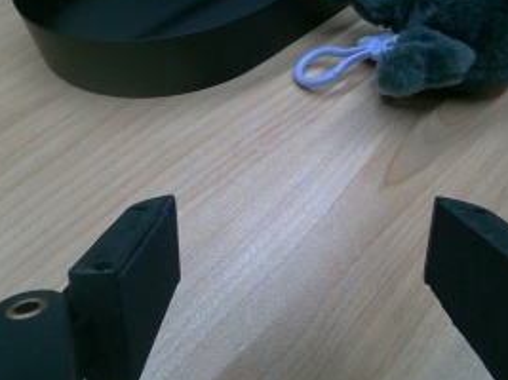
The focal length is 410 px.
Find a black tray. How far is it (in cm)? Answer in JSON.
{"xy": [122, 44], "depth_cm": 18.0}
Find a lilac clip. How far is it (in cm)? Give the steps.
Location: (360, 54)
Endpoints: (295, 79), (392, 32)
Size in pixels = √((392 - 295)² + (79 - 32)²) = 108 px
Real size ≈ 5.2 cm
Distance from the camera = focal length · real size / size in pixels = 410 · 5.2 / 108 = 19.7 cm
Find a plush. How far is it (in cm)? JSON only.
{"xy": [467, 18], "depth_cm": 16.2}
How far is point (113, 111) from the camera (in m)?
0.197
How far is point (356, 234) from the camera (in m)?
0.150
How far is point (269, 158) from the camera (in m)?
0.174
